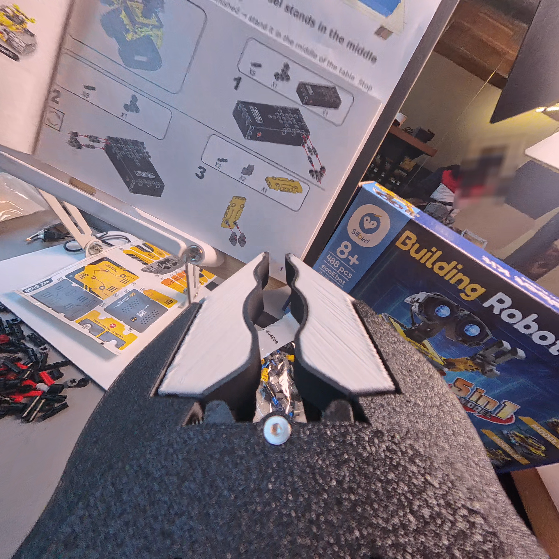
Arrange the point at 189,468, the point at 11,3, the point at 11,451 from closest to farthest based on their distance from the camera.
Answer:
the point at 189,468, the point at 11,3, the point at 11,451

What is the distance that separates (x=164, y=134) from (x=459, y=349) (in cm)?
31.9

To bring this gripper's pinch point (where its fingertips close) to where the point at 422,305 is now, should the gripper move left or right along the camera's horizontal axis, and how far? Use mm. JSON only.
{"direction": "right", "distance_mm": 153}

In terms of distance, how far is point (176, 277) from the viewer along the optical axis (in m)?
0.338

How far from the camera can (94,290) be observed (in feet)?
0.886

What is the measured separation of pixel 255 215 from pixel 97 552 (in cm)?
14.1

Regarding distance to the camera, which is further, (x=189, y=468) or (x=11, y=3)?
(x=11, y=3)

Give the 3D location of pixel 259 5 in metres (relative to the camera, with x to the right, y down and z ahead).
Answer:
(-0.011, -0.158, 0.135)

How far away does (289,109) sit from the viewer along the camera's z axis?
0.143 metres

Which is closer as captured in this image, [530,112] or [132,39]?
[132,39]

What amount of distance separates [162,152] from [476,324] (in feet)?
0.986

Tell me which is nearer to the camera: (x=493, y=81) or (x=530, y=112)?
(x=530, y=112)

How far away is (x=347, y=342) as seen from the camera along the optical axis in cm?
7.8

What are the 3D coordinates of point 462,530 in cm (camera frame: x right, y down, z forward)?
(3.1, 4.2, 3.9)

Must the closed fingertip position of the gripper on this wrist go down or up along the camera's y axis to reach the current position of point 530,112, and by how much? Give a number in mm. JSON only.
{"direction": "up", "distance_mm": 190}

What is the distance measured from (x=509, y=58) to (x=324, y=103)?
164.79 inches

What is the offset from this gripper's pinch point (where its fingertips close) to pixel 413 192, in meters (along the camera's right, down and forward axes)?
(1.247, -0.794, 2.028)

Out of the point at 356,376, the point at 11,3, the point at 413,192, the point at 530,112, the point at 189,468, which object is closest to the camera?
the point at 189,468

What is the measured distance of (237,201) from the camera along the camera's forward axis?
0.484 ft

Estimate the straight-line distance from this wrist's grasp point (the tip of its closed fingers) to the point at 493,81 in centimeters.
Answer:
401.6

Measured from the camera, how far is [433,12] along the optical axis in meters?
0.134

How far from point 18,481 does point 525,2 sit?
422.9 cm

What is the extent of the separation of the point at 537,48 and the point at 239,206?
13.54 inches

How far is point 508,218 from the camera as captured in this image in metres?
1.318

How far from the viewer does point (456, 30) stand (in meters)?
2.641

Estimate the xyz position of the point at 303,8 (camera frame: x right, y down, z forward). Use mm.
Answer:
(14, -156, 135)

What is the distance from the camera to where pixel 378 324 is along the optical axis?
8.5 cm
